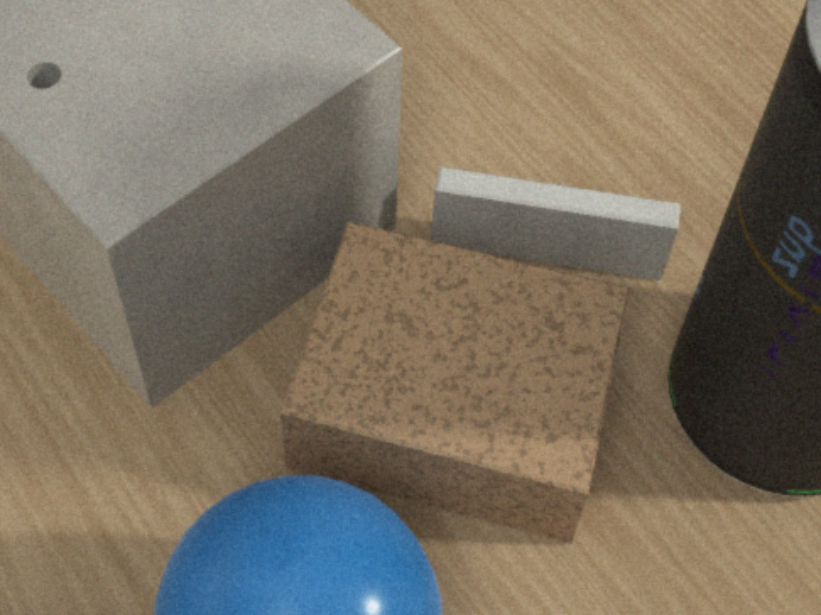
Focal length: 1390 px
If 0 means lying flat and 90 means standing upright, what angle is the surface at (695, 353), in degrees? 90 degrees
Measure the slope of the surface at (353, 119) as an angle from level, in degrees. 90 degrees
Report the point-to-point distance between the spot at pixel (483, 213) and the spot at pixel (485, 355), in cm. 5 centimeters
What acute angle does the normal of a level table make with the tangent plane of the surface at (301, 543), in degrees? 80 degrees
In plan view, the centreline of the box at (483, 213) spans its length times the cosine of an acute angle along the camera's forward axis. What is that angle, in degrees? 83 degrees
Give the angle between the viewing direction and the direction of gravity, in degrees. 30 degrees
